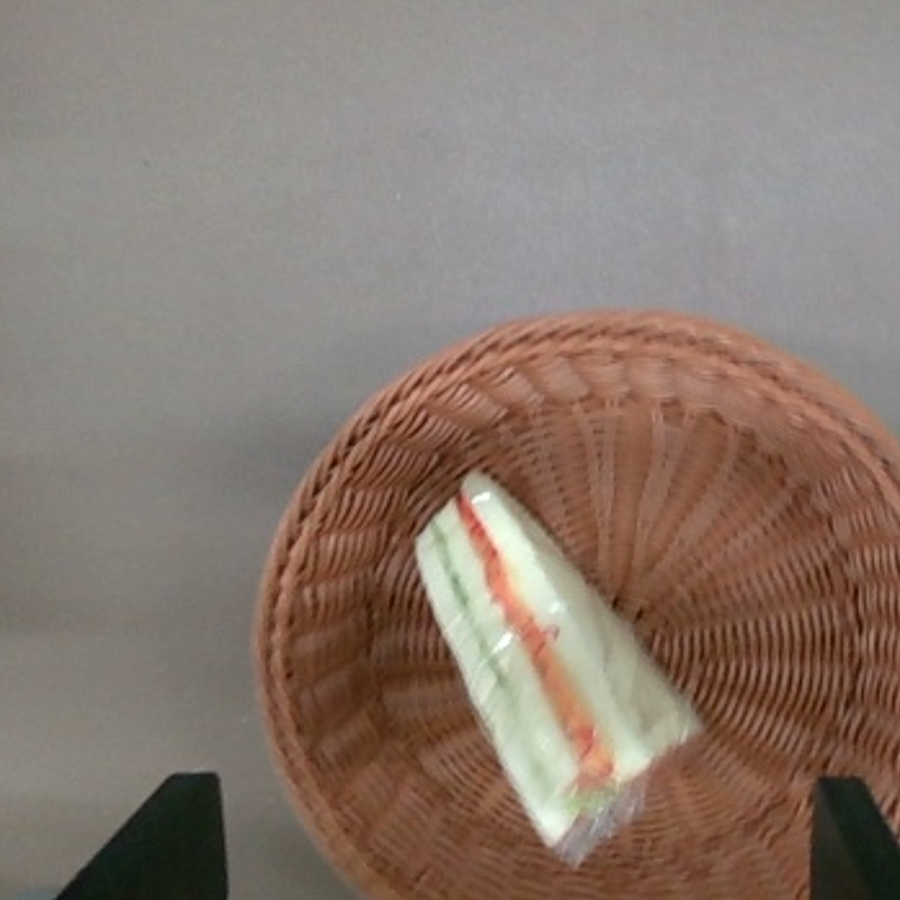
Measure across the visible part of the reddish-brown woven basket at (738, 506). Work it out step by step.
Physical span ~ 28.9 cm
Edge pixels: (357, 884), (865, 411)
Span in the image = sqrt((865 - 357)**2 + (884 - 411)**2) = 694 px
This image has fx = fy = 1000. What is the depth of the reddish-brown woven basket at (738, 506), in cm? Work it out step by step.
Depth = focal length * physical span / span in the image = 1000 * 28.9 / 694 = 41.6 cm
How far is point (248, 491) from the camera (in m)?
0.452
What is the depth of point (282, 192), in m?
0.430
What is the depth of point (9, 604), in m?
0.463
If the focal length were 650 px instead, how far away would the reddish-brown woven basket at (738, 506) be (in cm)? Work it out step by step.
Depth = focal length * physical span / span in the image = 650 * 28.9 / 694 = 27.1 cm
